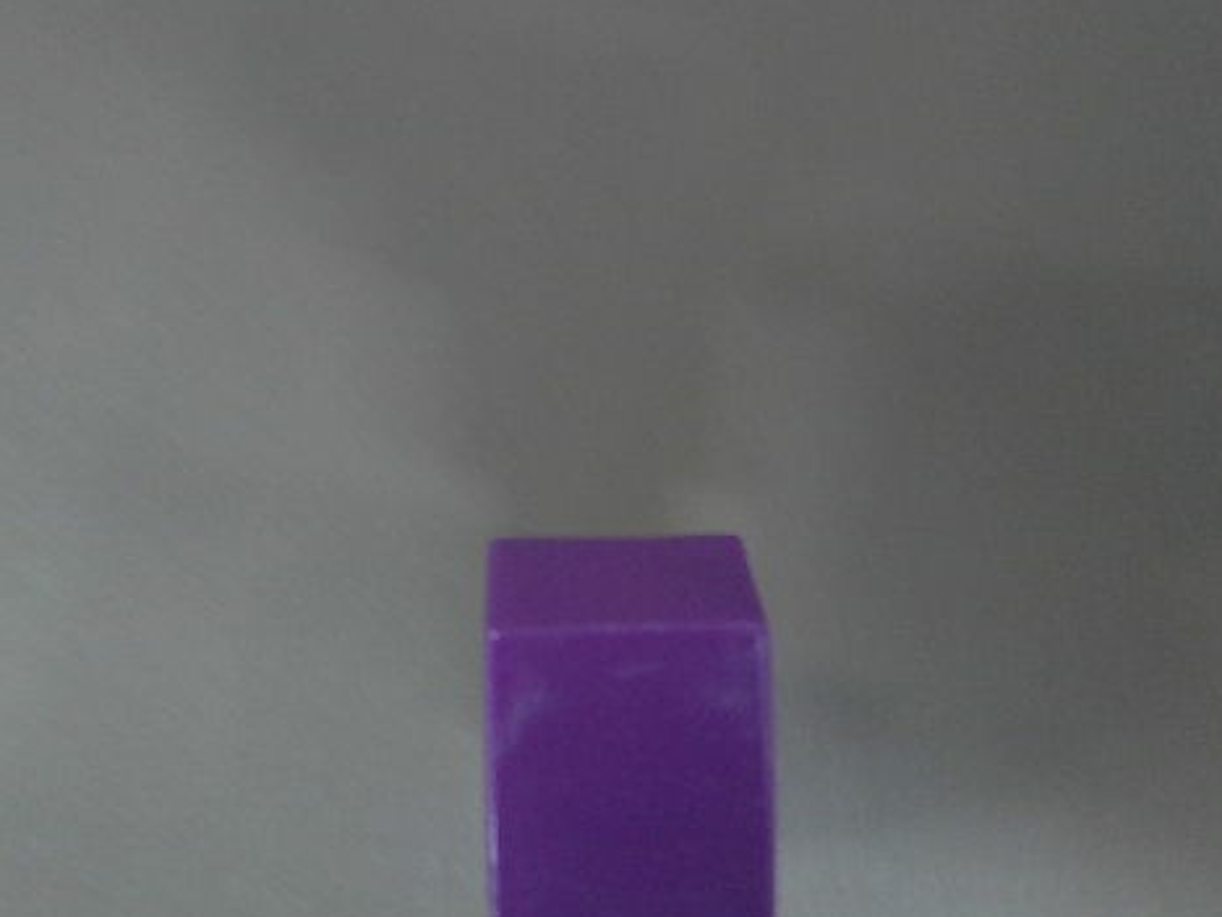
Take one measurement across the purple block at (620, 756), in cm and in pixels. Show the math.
True span ≈ 2.9 cm
Edges: (489, 758), (771, 754)
Span in pixels = sqrt((771 - 489)^2 + (758 - 754)^2) = 282 px
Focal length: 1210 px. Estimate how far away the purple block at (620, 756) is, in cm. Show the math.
Depth = focal length * true span / span in pixels = 1210 * 2.9 / 282 = 12.4 cm
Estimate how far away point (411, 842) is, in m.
0.223
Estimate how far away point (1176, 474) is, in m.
0.193
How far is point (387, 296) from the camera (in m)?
0.198
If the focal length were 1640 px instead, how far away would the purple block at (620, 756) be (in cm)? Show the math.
Depth = focal length * true span / span in pixels = 1640 * 2.9 / 282 = 16.9 cm
